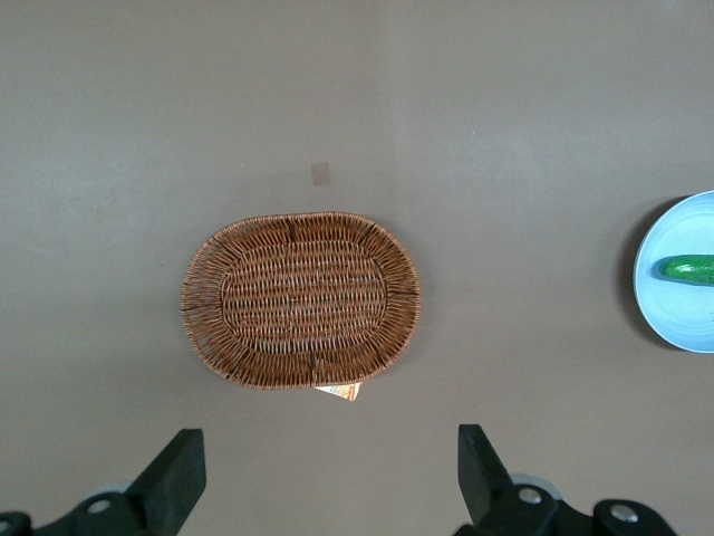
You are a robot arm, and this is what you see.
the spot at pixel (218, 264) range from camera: 55.6 cm
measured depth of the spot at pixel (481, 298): 59.0 cm
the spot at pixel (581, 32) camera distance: 54.9 cm
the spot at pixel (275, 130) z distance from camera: 55.6 cm
